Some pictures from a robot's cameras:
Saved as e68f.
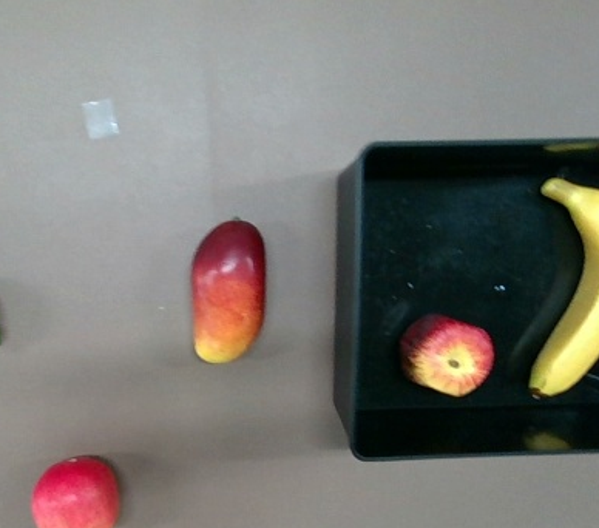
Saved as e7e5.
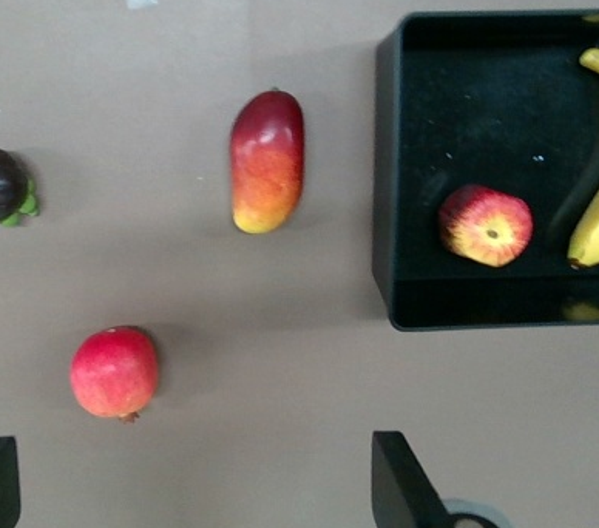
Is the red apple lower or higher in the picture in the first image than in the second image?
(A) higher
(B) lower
B
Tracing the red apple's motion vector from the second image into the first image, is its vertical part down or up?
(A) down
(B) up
A
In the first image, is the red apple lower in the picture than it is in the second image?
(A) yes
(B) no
A
